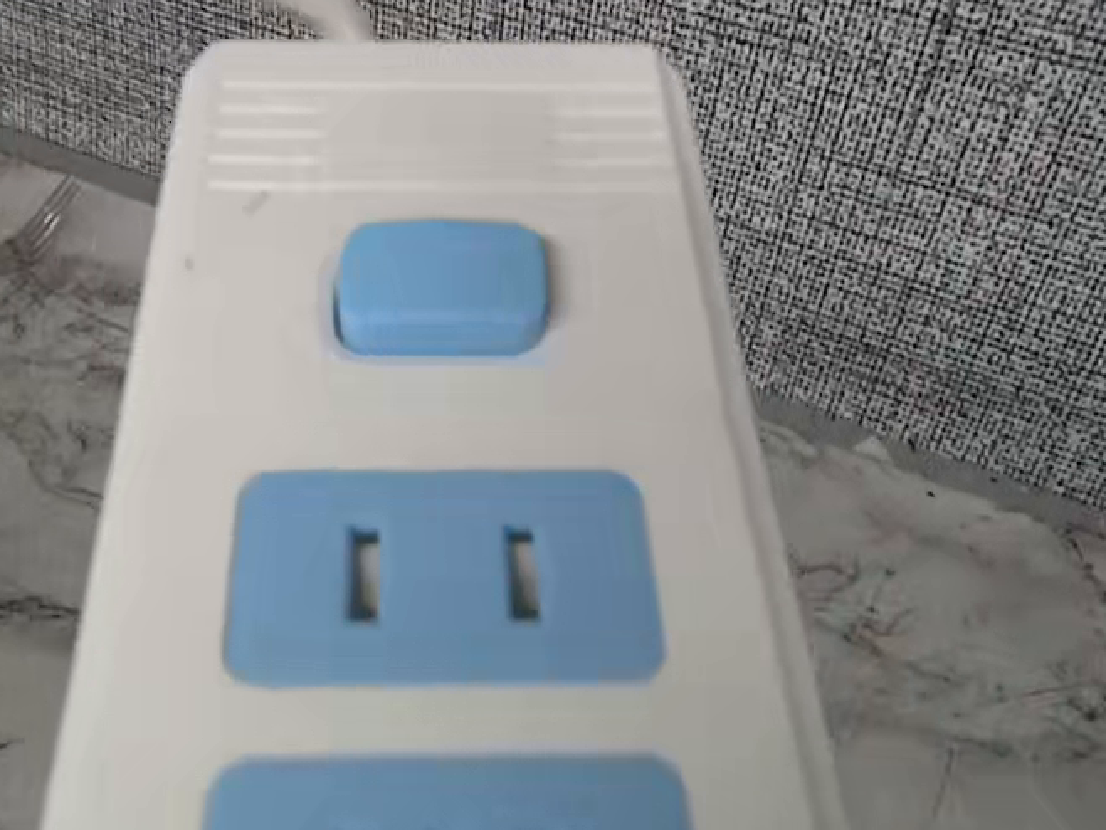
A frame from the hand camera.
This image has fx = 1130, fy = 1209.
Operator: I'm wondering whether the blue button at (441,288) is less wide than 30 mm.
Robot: yes
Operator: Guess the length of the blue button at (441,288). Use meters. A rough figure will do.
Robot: 0.02
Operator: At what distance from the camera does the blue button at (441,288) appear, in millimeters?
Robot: 111
